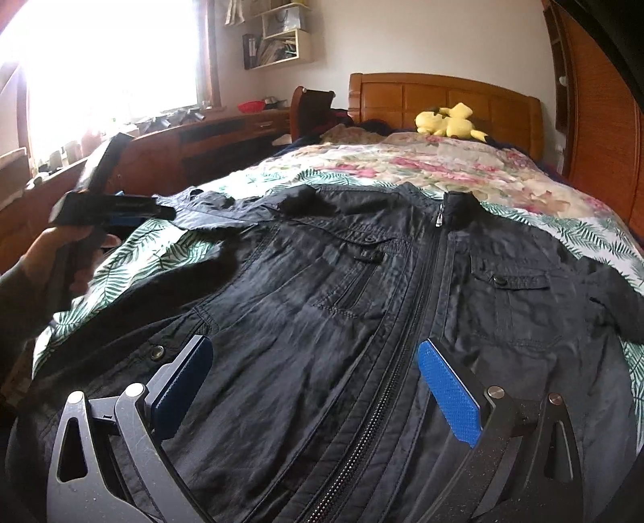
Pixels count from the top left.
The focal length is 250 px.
- I want to know how far point (281, 256) is from the camera. Use cm. Round it. Format: JSON
- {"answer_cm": 29}
- How far away from the viewer does point (275, 170) sit, in cm? Round it. Format: JSON
- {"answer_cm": 73}
- Tell me how far into the scene point (438, 128) sits, measured from the camera. Use cm. Round it. Format: JSON
- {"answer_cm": 122}
- Assess if point (513, 352) is at a larger distance from the camera than point (505, 257). Format: JSON
- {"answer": false}
